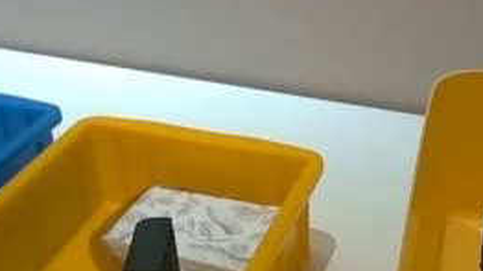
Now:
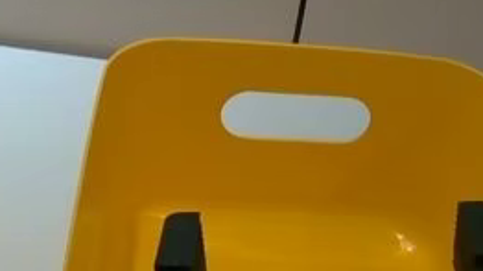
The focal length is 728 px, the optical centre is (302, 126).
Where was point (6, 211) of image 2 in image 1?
[364, 223]
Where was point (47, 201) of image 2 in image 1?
[393, 219]
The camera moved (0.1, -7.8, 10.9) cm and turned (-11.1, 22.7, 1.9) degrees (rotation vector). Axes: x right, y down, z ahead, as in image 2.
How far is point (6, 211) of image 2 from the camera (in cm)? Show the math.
Same point in image 1: (364, 223)
Lens distortion: small
Without the rotation = (364, 223) rotated by (11.1, -22.7, -1.9) degrees = (68, 83)
Parallax in y = 83 − 211 = -128 px
Pixels from centre = 83 − 126 = -43 px
Depth = (focal length × move down − pixels from centre × move ahead) / parallax = (728 × (-7.8) − (-43) × 10.9) / (-128) = (-5678.4 − (-468.7)) / (-128) = -5209.7 / (-128) = 40.7 cm
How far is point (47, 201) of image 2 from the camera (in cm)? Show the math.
Same point in image 1: (393, 219)
Lens distortion: small
Without the rotation = (393, 219) rotated by (11.1, -22.7, -1.9) degrees = (99, 78)
Parallax in y = 78 − 201 = -123 px
Pixels from centre = 78 − 126 = -48 px
Depth = (focal length × move down − pixels from centre × move ahead) / parallax = (728 × (-7.8) − (-48) × 10.9) / (-123) = (-5678.4 − (-523.2)) / (-123) = -5155.2 / (-123) = 41.9 cm
